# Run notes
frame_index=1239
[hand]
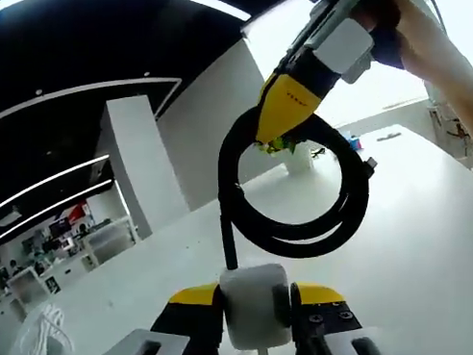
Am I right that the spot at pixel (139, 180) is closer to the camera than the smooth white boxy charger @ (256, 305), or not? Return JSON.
{"estimate": false}
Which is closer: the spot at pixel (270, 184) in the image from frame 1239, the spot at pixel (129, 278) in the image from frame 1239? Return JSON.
{"estimate": "spot at pixel (129, 278) in the image from frame 1239"}
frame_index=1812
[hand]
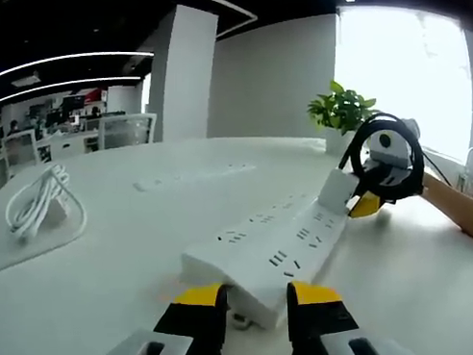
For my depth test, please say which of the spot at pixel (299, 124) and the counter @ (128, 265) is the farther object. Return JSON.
{"estimate": "spot at pixel (299, 124)"}
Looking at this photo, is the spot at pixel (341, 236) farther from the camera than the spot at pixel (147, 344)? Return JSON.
{"estimate": true}
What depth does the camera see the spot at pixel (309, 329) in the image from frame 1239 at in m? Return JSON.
{"estimate_m": 0.057}
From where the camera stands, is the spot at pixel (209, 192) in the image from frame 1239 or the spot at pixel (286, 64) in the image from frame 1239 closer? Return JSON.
{"estimate": "spot at pixel (286, 64) in the image from frame 1239"}
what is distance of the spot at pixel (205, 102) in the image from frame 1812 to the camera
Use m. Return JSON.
{"estimate_m": 2.838}
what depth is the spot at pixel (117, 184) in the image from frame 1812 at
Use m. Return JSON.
{"estimate_m": 0.351}
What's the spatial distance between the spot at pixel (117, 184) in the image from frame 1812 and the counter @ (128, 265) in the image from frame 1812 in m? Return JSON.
{"estimate_m": 0.245}
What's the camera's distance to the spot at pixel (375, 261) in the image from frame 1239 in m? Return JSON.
{"estimate_m": 0.162}
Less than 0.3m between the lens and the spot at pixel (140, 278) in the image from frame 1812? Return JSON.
{"estimate": true}
